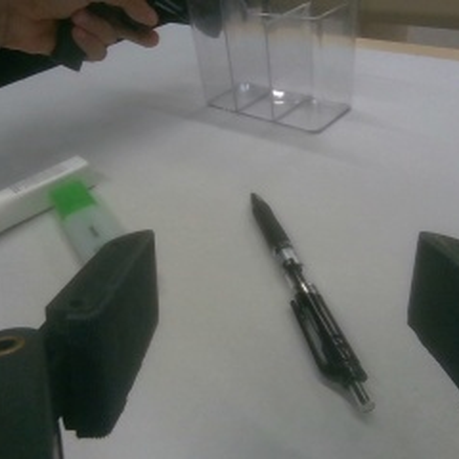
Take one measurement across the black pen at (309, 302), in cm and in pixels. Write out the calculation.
Actual span ≈ 1.4 cm
Endpoints: (293, 311), (320, 296)
Span in the image = √((320 − 293)² + (311 − 296)²) = 31 px
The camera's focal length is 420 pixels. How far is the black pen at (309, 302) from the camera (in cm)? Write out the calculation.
Distance = focal length × actual span / span in the image = 420 × 1.4 / 31 = 19.0 cm
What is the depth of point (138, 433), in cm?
16.3
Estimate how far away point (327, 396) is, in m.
0.166
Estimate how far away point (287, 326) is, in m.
0.194
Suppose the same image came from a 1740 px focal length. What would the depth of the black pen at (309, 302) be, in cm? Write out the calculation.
Distance = focal length × actual span / span in the image = 1740 × 1.4 / 31 = 78.6 cm
